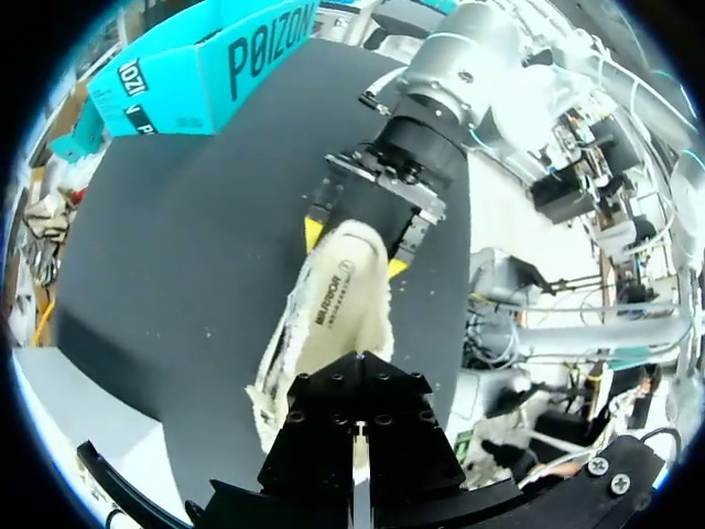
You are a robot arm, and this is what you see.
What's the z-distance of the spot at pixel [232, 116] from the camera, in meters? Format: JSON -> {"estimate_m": 0.256}
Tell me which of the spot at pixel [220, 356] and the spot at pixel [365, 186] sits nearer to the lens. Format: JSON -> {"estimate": "spot at pixel [220, 356]"}
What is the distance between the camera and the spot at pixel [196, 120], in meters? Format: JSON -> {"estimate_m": 0.206}
